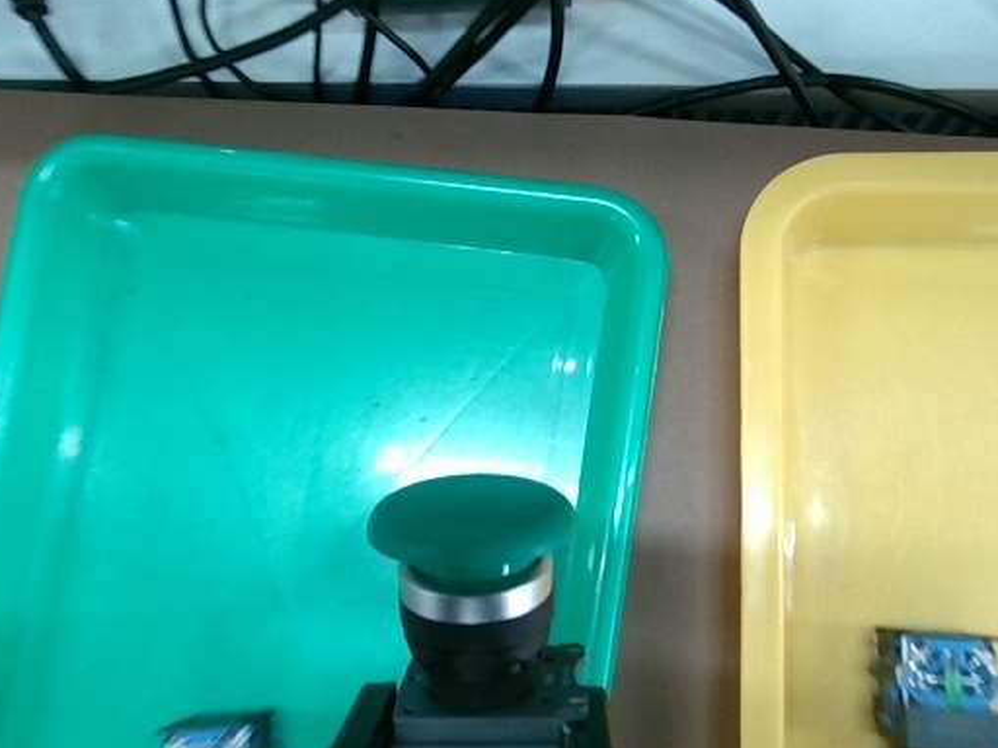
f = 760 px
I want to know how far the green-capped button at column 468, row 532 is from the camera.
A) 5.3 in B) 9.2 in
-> A) 5.3 in
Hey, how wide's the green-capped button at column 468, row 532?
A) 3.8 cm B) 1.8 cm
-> A) 3.8 cm
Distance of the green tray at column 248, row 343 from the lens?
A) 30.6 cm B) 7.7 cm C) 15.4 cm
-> A) 30.6 cm
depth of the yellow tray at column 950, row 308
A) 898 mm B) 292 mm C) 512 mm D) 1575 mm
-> B) 292 mm
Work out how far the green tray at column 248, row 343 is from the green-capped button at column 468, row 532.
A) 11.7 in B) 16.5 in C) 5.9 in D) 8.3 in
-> D) 8.3 in
